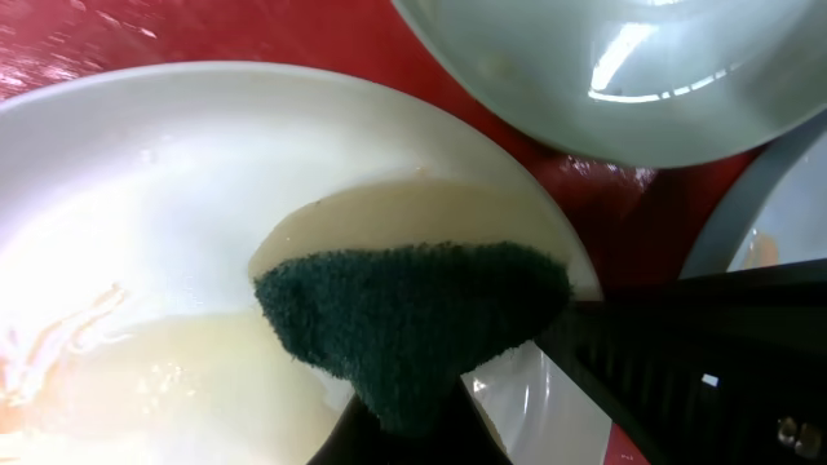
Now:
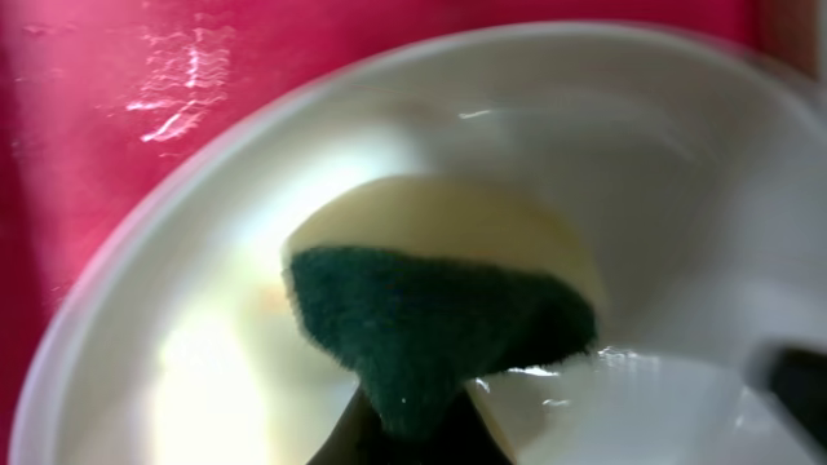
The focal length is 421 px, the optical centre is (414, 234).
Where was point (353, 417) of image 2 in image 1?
on the gripper
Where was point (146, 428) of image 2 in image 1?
out of view
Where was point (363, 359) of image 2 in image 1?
on the gripper
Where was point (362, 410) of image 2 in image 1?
on the gripper
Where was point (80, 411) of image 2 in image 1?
out of view
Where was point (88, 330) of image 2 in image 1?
out of view
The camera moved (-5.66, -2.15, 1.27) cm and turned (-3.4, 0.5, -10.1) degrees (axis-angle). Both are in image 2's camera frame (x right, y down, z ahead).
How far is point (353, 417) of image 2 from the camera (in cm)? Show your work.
In image 1: it moves with the camera, so can't triangulate
Depth by eye ≈ 6.8 cm
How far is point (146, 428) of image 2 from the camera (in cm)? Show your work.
In image 1: out of view, so can't triangulate
Depth by eye ≈ 9.6 cm
